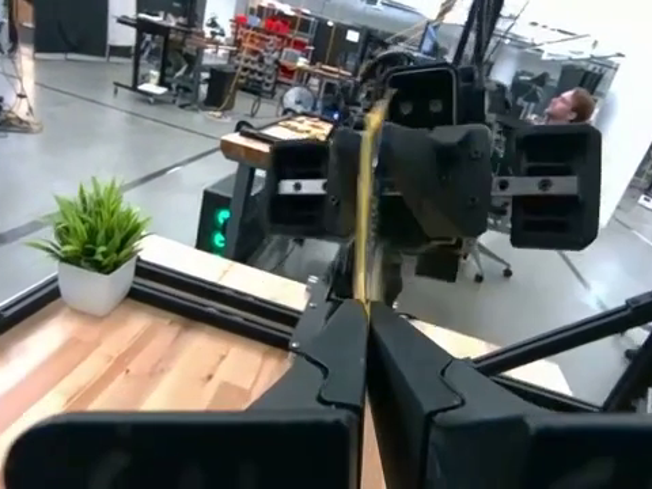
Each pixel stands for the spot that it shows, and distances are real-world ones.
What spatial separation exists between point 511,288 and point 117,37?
5532mm

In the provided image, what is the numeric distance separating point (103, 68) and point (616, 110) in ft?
20.04

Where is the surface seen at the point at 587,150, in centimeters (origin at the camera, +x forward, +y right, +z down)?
(22.4, 13.5, -4.9)

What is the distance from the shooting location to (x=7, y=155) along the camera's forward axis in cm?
301.2

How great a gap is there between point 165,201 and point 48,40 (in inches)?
143.81

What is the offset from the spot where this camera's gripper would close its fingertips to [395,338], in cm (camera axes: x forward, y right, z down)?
(-2.7, 0.2, -0.2)

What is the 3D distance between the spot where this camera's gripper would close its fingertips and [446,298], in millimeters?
2584

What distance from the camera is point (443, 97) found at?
0.27m

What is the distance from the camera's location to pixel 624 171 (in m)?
4.71

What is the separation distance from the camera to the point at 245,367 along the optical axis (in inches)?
20.98

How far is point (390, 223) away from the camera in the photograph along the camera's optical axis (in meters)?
0.27

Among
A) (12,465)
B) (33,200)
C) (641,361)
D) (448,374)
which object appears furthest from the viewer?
(33,200)

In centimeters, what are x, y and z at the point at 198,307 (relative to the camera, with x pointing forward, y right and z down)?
(59.1, -17.0, 8.5)

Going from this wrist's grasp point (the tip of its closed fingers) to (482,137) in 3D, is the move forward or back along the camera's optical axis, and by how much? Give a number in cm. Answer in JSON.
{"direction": "forward", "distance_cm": 12.1}

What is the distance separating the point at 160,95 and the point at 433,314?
4456 mm

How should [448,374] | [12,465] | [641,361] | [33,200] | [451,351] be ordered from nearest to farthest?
[12,465] → [448,374] → [641,361] → [451,351] → [33,200]

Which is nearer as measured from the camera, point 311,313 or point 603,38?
point 311,313

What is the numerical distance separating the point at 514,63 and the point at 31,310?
466.6 centimetres

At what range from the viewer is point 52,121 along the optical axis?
12.608 ft

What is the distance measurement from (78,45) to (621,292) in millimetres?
6228

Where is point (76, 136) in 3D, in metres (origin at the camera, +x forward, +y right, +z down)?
(3.676, -2.080, -0.901)

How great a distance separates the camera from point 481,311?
252.6 cm

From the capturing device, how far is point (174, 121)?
16.108ft

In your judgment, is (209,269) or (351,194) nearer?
(351,194)

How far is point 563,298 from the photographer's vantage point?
2992mm

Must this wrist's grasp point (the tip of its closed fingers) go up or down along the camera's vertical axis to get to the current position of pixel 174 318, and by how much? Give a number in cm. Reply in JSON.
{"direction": "down", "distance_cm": 7.8}

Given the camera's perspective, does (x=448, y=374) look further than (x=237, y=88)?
No
